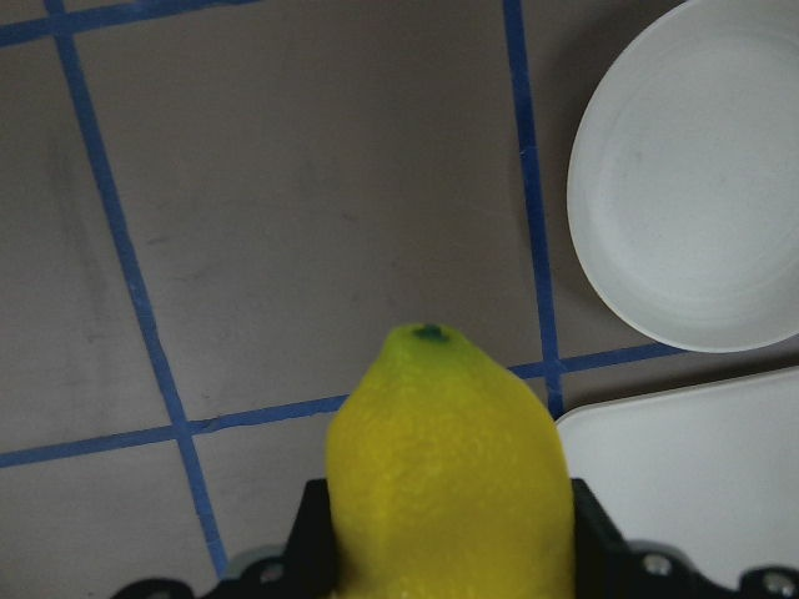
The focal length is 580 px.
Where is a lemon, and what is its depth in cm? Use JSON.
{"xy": [451, 486], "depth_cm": 12.6}
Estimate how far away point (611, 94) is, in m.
0.31
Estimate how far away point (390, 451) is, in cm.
13.0
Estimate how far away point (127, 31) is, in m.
0.30
